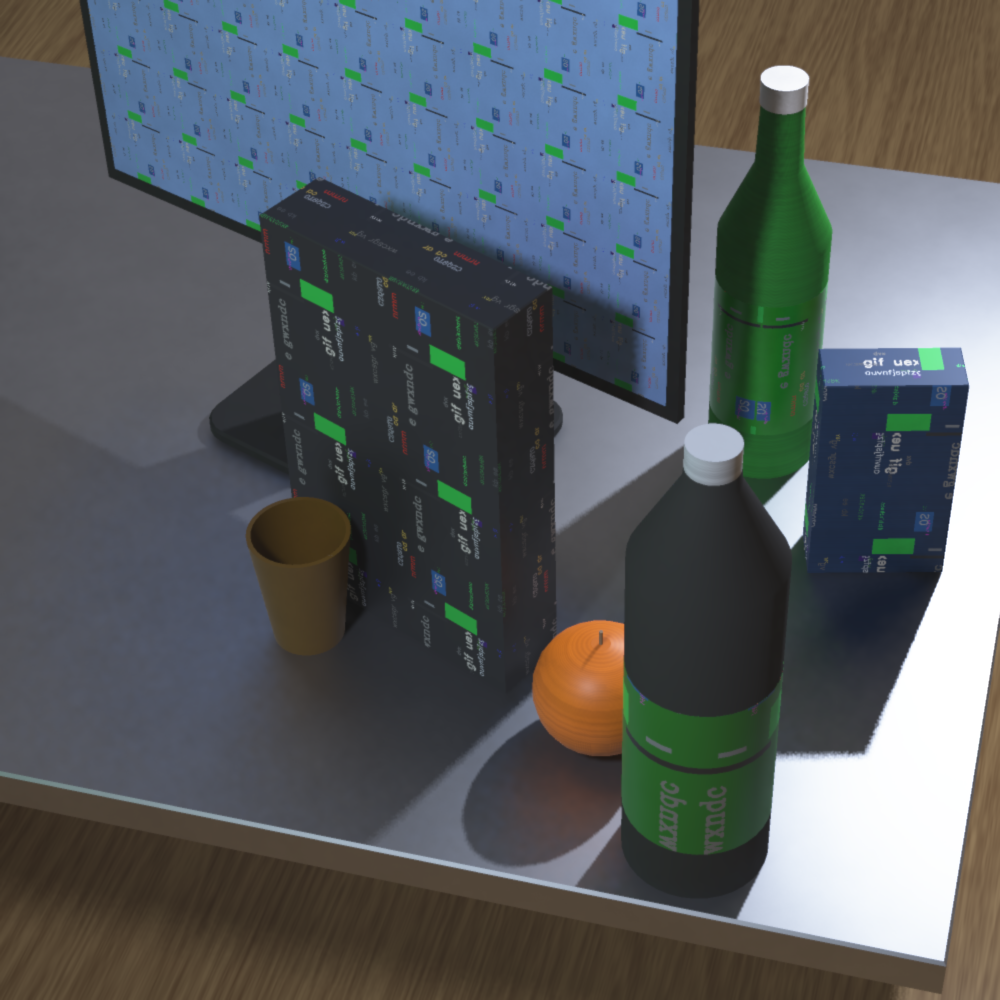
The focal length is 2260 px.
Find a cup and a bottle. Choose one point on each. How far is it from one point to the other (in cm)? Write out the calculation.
Cup: at (308, 588), depth ≈ 142.3 cm
Bottle: at (771, 290), depth ≈ 148.3 cm
Offset across the image ≈ 35.6 cm
Depth offset = 148.3 − 142.3 = 6.0 cm
Total distance = √(offset across the image² + depth offset²) = √(35.6² + 6.0²) = 36.1 cm
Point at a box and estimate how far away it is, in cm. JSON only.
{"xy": [421, 422], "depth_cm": 134.3}
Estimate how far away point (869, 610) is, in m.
1.49
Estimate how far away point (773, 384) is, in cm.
153.5
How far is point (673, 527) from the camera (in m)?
1.16
